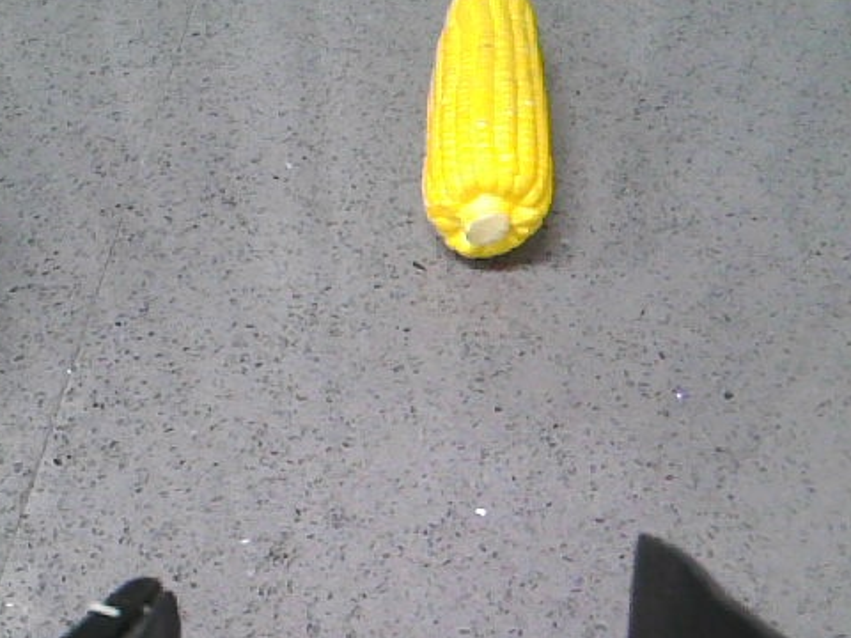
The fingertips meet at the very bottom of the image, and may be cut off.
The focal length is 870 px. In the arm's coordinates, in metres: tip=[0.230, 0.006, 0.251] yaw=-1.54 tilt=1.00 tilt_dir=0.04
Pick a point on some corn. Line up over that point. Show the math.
Corn: at (488, 169)
Going straight down, the gripper lands: below the image
Gap right in the image ~ 0.031 m
Gap up in the image ~ 0.211 m
Image right, in the arm's axes = (cos(yaw), sin(yaw)) = (cos(-1.54), sin(-1.54)) = (0.031, -1.000)
Image up, in the arm's axes = (-sin(yaw), cos(yaw)) = (1.000, 0.031)
Move = gap right * image right + gap up * image up = 0.031 * (0.031, -1.000) + 0.211 * (1.000, 0.031) = (0.212, -0.024) m
Target = tip + move = (0.230, 0.006) + (0.212, -0.024) = (0.442, -0.018) m
Distance to move = sqrt(0.212**2 + (-0.024)**2) = 0.213 m
Already lined up (within 0.02 m)? 0.213 >= 0.02, so no
